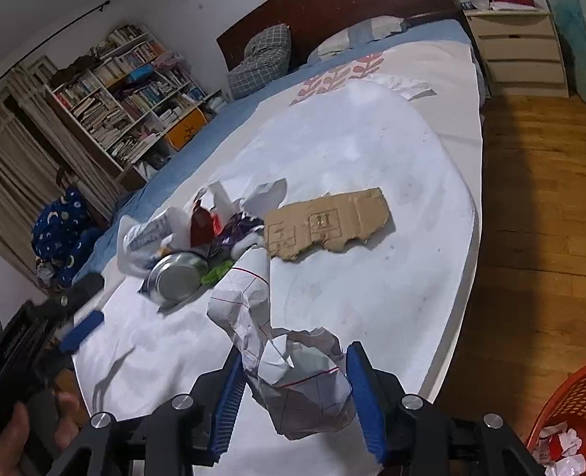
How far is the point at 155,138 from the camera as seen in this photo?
6.957 ft

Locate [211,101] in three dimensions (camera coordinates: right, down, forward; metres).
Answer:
(-0.790, -1.363, 2.492)

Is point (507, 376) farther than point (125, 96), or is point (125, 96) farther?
point (125, 96)

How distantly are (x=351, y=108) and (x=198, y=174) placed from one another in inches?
22.45

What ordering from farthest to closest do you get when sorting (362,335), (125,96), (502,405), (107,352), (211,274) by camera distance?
(125,96), (502,405), (107,352), (211,274), (362,335)

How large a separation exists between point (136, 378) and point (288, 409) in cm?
21.0

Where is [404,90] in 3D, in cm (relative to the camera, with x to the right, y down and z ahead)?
(17.4, -24.3, 38.9)

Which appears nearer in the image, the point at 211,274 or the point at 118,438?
the point at 118,438

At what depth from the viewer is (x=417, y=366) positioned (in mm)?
150

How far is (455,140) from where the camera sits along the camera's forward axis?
11.03 inches

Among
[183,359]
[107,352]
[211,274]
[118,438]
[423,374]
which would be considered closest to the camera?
[118,438]

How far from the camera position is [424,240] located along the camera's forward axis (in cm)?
20.5

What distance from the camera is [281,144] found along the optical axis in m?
0.59

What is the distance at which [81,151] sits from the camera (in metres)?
1.96

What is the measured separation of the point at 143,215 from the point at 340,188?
95.8cm

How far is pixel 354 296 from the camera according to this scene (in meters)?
0.19

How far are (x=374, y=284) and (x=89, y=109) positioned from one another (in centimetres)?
270.1

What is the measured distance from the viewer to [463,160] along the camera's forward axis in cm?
25.9

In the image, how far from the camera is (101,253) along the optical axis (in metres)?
1.07

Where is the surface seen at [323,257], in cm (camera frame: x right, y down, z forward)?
(2.4, 1.5, 22.5)

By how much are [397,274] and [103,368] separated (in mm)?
352

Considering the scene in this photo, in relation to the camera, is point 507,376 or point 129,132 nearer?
point 507,376

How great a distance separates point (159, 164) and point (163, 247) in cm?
225.9
